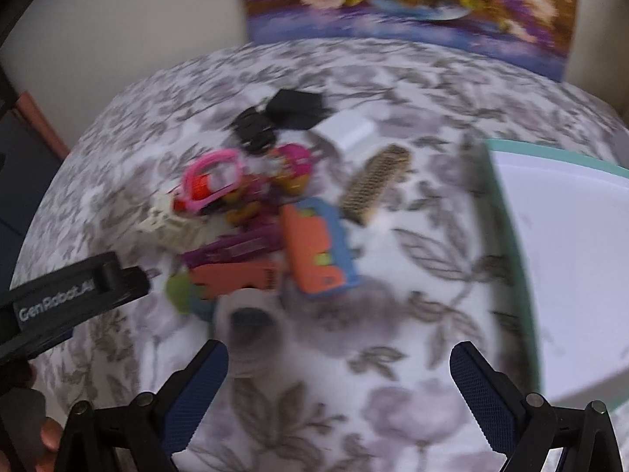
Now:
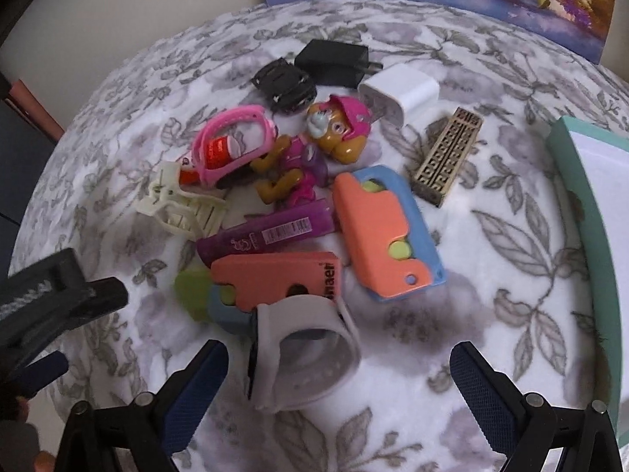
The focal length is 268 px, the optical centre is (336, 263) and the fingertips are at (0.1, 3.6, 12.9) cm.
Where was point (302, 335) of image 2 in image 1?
[248, 319]
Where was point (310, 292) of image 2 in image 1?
[254, 287]
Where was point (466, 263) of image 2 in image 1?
[383, 270]
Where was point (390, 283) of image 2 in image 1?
[313, 283]
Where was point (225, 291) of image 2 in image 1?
[201, 289]
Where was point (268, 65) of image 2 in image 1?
[245, 112]
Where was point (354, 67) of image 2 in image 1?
[310, 114]
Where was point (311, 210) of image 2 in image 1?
[264, 232]
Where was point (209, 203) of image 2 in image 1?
[194, 226]
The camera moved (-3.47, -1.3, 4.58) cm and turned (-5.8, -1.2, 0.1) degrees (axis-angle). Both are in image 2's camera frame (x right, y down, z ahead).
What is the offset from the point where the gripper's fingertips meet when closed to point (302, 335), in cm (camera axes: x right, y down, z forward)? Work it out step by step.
Same point in image 1: (248, 319)
Lens distortion: too large to triangulate
Depth by eye ≈ 12.7 cm
Right of the camera ≈ -1.7 cm
Down from the camera ≈ 3.6 cm
From the fingertips = (right, down, depth) - fingertips = (-1.7, 3.6, 12.7) - (0.1, 3.6, 12.9) = (-1.8, 0.0, -0.2) cm
Between the fingers? yes
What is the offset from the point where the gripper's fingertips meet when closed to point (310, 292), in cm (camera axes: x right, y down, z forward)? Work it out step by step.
Same point in image 1: (254, 287)
Lens distortion: small
Corrected for the turn = (254, 287) rotated by (5.8, 1.2, -0.1) degrees = (260, 260)
Disparity in x = 260 - 310 = -50 px
Pixels from centre = 260 - 336 = -76 px
Depth = (focal length × move right - pixels from centre × move ahead) / disparity = (268 × (-3.47) - (-76) × 4.58) / (-50) = (-929.96 - (-348.08)) / (-50) = -581.88 / (-50) = 11.6 cm
Right of the camera = (x - centre x) × depth / focal length = (310 - 336) × 11.6 / 268 = -1.1 cm
Down from the camera = (y - centre y) × depth / focal length = (292 - 263) × 11.6 / 268 = 1.3 cm
From the fingertips = (right, down, depth) - fingertips = (-1.1, 1.3, 11.6) - (0.1, 3.6, 12.9) = (-1.2, -2.3, -1.3) cm
Between the fingers? no
